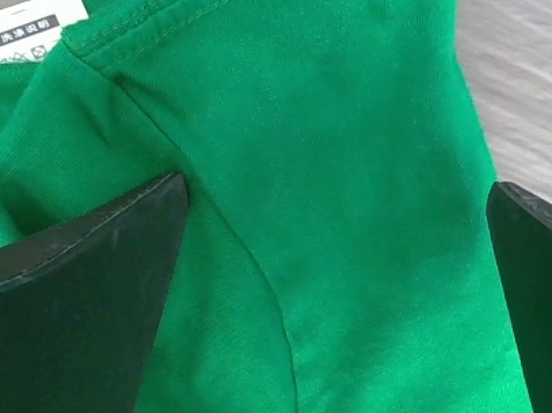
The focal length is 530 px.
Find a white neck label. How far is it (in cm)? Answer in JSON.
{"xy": [22, 26], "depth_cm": 13.7}
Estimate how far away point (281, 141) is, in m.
0.153
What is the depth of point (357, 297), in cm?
16.3
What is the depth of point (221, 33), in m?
0.145
